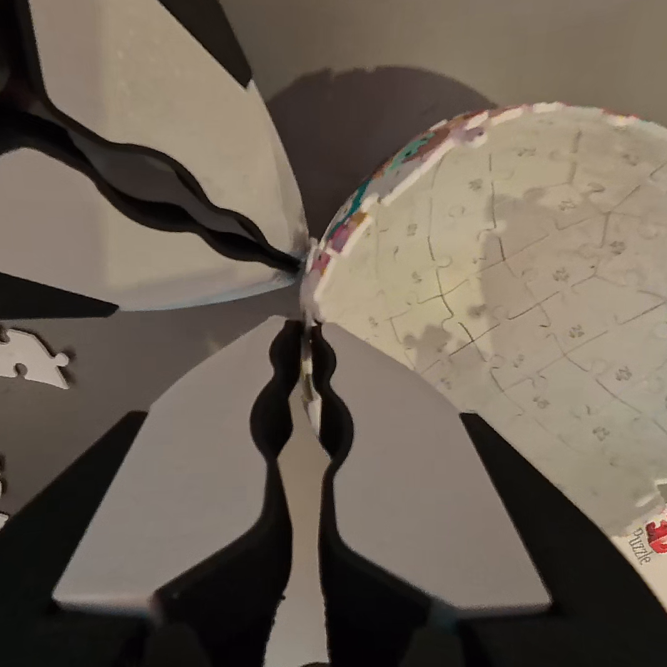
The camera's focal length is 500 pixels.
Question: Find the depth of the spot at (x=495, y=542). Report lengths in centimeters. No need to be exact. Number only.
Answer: 7

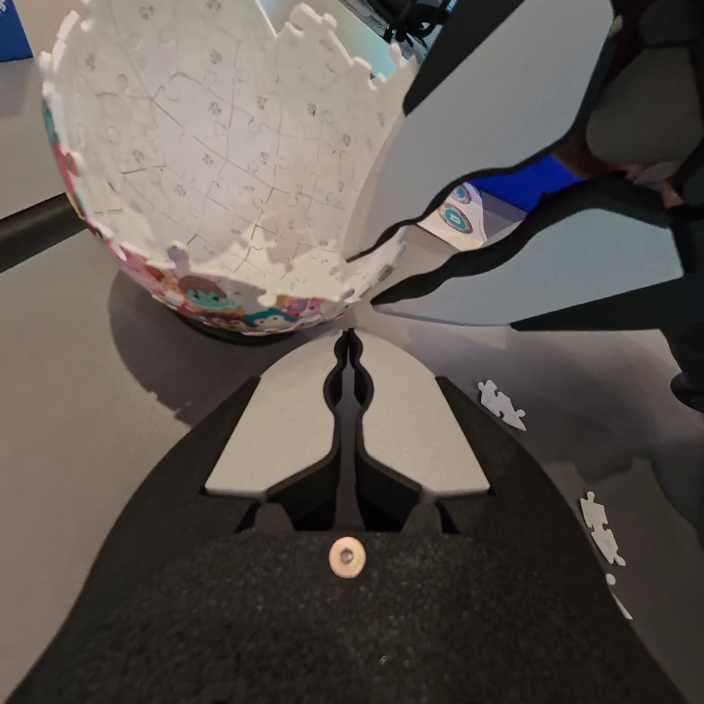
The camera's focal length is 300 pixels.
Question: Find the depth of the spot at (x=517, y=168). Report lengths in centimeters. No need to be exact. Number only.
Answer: 7

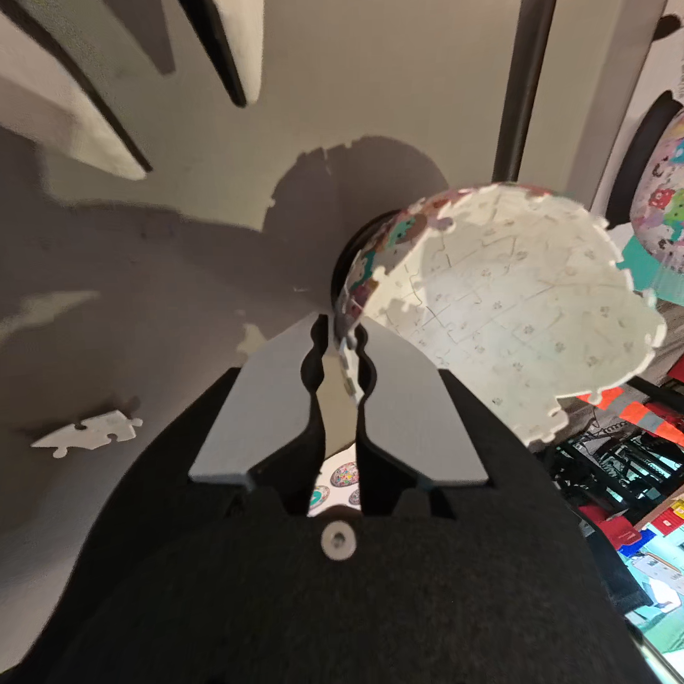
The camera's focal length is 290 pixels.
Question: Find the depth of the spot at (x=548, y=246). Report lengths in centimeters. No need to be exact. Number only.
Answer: 14

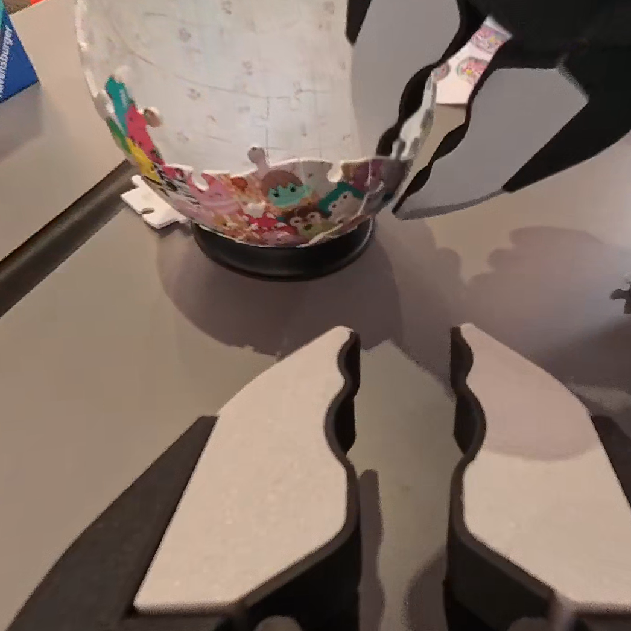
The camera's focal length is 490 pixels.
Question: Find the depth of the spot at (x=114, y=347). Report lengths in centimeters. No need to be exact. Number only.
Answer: 22

